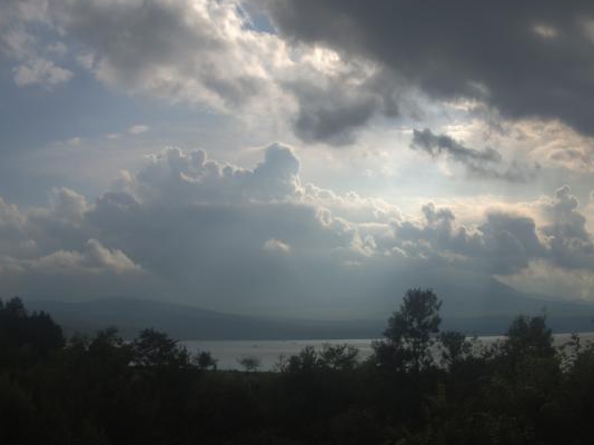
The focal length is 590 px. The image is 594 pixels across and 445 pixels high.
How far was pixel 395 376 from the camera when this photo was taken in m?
42.8

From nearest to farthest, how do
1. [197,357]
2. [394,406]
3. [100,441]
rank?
[100,441]
[394,406]
[197,357]

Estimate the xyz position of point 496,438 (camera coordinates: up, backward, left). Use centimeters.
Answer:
(-506, -1355, -466)

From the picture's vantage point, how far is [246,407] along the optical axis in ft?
136

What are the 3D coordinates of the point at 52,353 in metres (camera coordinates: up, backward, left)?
(-11.29, -50.08, 21.03)

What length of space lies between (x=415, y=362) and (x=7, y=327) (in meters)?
55.2

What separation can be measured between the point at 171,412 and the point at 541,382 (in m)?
27.6

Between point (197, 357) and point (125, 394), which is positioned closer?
point (125, 394)

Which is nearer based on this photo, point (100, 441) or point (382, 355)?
point (100, 441)

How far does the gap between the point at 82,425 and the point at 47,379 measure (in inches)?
377

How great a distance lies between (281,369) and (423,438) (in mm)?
30563

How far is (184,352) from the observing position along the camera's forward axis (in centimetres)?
4457

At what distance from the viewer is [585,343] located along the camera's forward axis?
1751 cm

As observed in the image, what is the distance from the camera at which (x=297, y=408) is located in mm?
42124

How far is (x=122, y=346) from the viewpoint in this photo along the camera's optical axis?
44194 mm

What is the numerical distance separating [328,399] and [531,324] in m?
19.5

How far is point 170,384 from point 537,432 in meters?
31.6

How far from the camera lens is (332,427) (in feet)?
107

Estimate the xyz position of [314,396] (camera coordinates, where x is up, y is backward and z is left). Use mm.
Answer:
(-13004, -43333, -1286)

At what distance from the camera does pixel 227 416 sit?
4002 cm

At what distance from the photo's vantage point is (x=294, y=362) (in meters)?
46.3

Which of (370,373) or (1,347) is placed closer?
(370,373)

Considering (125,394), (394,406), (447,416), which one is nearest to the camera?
(447,416)
